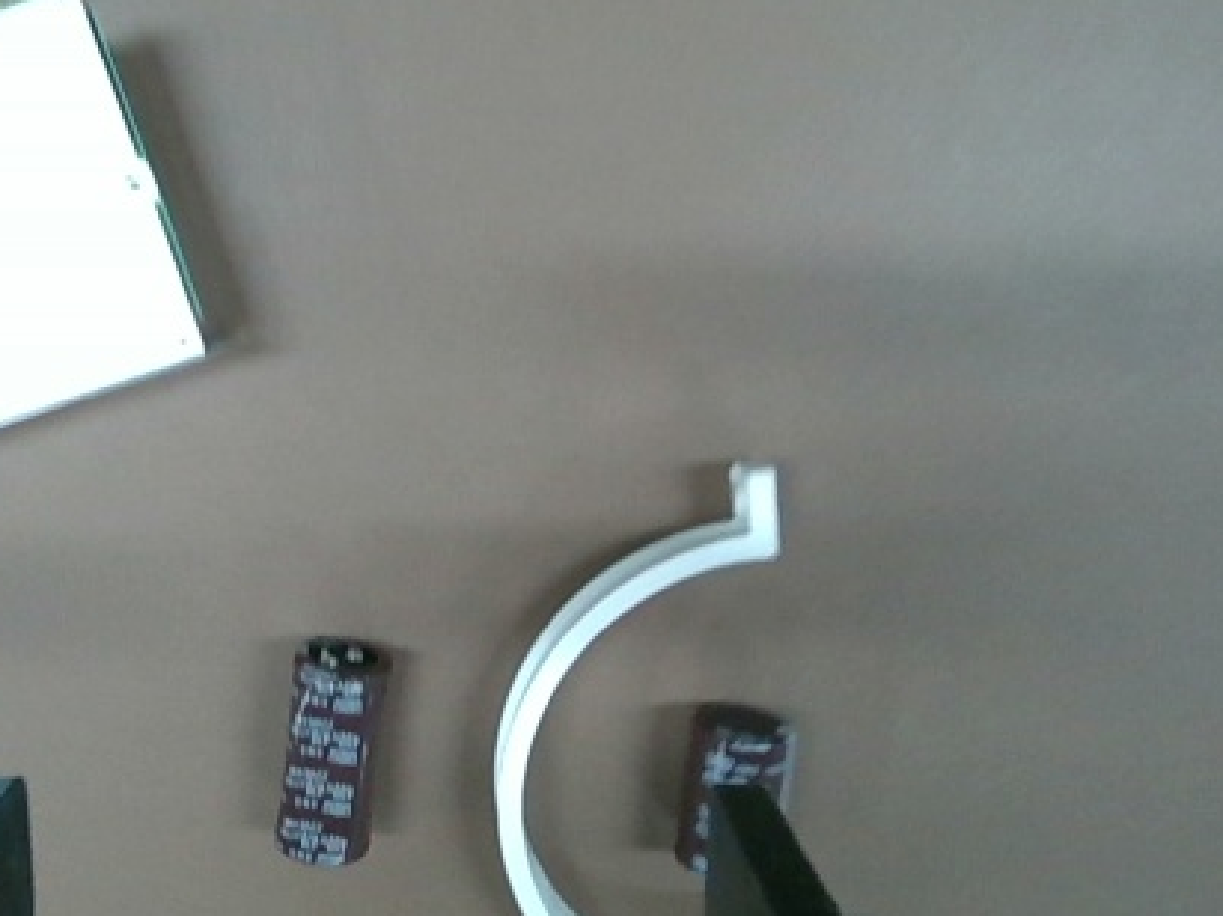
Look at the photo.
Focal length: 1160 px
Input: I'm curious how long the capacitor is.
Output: Around 6.7cm long.
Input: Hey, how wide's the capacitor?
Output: That'd be about 2.5cm.
